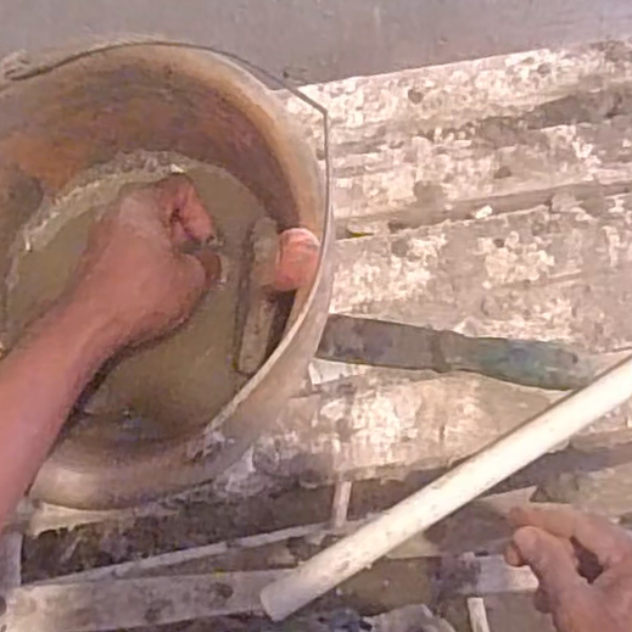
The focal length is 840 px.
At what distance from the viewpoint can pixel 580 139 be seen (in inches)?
25.11

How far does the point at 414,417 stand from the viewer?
1.910 feet

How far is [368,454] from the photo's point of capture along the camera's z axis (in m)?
0.576

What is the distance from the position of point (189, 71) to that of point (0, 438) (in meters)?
0.228

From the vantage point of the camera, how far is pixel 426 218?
63.5 centimetres

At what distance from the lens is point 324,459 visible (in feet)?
1.897

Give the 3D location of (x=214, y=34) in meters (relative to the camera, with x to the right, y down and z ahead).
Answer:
(-0.149, -0.416, 1.204)

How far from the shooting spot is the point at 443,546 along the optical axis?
807 mm

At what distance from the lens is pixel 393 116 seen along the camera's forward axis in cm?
65.2

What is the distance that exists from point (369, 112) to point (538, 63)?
0.143m

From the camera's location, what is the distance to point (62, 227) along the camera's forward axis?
0.562 m

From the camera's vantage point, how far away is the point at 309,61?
1302mm

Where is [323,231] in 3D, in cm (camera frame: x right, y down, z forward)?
(0.4, -4.5, 44.0)

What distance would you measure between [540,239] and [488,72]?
14.7cm

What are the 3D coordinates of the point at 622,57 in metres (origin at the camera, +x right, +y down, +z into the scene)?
(0.247, -0.209, 0.653)
